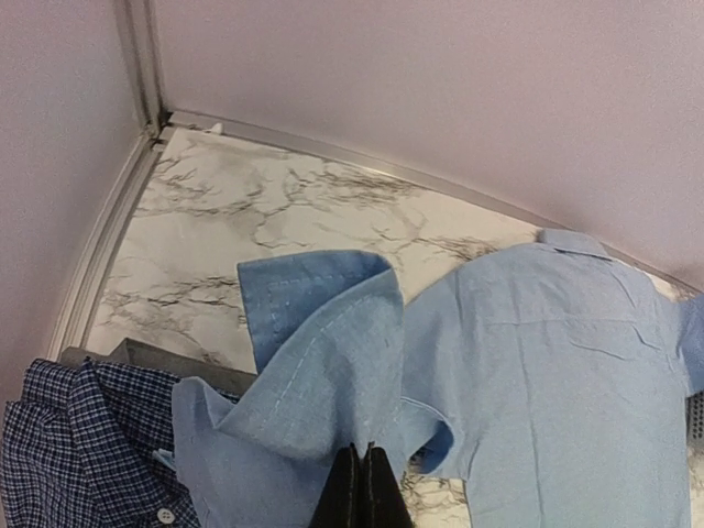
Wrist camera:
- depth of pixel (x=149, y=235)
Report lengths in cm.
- 33.0 cm.
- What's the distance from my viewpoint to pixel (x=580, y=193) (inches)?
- 17.3 in.
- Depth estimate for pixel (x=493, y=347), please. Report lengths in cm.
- 38.7 cm.
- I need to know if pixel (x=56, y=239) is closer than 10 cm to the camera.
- No.
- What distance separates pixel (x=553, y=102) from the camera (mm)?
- 325 mm.
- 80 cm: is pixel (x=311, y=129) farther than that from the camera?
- No.
